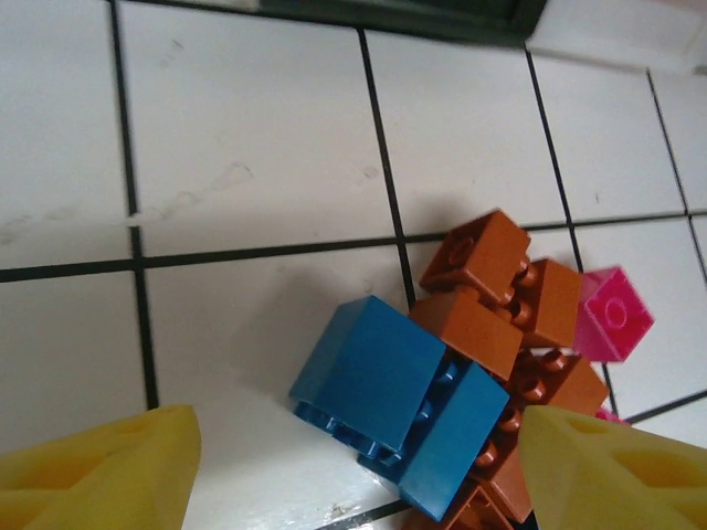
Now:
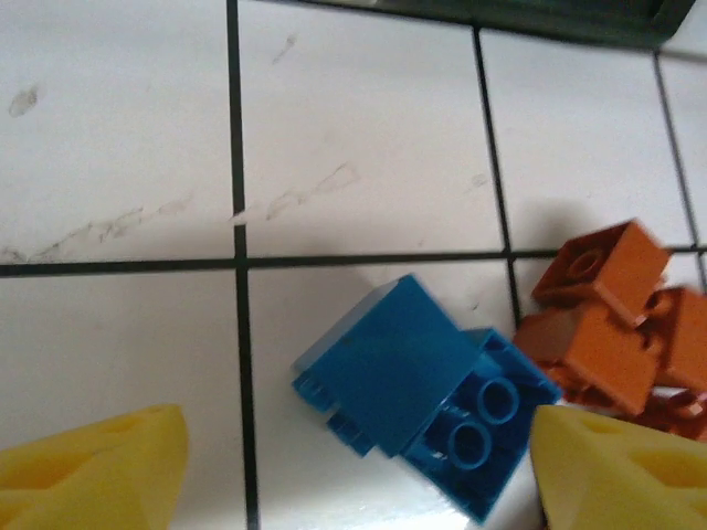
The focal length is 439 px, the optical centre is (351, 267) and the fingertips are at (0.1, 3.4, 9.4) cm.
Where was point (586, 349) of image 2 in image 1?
[459, 326]
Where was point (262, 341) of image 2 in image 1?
[164, 337]
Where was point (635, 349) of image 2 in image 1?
[502, 323]
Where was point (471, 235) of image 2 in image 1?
[363, 224]
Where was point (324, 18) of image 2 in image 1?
[208, 21]
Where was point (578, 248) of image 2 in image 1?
[458, 237]
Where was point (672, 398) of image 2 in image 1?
[544, 356]
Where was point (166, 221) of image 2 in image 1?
[55, 227]
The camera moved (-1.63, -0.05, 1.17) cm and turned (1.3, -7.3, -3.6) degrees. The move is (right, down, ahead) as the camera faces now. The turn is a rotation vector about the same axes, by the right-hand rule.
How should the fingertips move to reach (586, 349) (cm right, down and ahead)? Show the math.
Match in image 1: (459, 326)
Lens distortion: small
Corrected for the turn = (459, 326) rotated by (-1.3, 7.3, 3.6) degrees = (517, 348)
Parallax in x = 517 − 586 = -69 px
Pixels from centre = 517 − 351 = 166 px
Depth = (focal length × move right − pixels from centre × move ahead) ÷ parallax = (439 × (-1.63) − 166 × 1.17) ÷ (-69) = (-715.57 − 194.22) ÷ (-69) = -909.79 ÷ (-69) = 13.2 cm
Right of the camera = (x − centre x) × depth ÷ focal length = (586 − 351) × 13.2 ÷ 439 = 7.1 cm
Down from the camera = (y − centre y) × depth ÷ focal length = (349 − 267) × 13.2 ÷ 439 = 2.5 cm
Offset = (right, down, depth) − fingertips = (7.1, 2.5, 13.2) − (0.1, 3.4, 9.4) = (7.0, -0.9, 3.8) cm
Between the fingers? no
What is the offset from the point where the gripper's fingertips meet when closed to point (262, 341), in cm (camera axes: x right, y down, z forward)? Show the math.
Match in image 1: (164, 337)
Lens distortion: small
Corrected for the turn = (164, 337) rotated by (-1.3, 7.3, 3.6) degrees = (222, 334)
Parallax in x = 222 − 262 = -40 px
Pixels from centre = 222 − 351 = -129 px
Depth = (focal length × move right − pixels from centre × move ahead) ÷ parallax = (439 × (-1.63) − (-129) × 1.17) ÷ (-40) = (-715.57 − (-150.93)) ÷ (-40) = -564.64 ÷ (-40) = 14.1 cm
Right of the camera = (x − centre x) × depth ÷ focal length = (262 − 351) × 14.1 ÷ 439 = -2.9 cm
Down from the camera = (y − centre y) × depth ÷ focal length = (341 − 267) × 14.1 ÷ 439 = 2.4 cm
Offset = (right, down, depth) − fingertips = (-2.9, 2.4, 14.1) − (0.1, 3.4, 9.4) = (-3.0, -1.0, 4.7) cm
Between the fingers? no
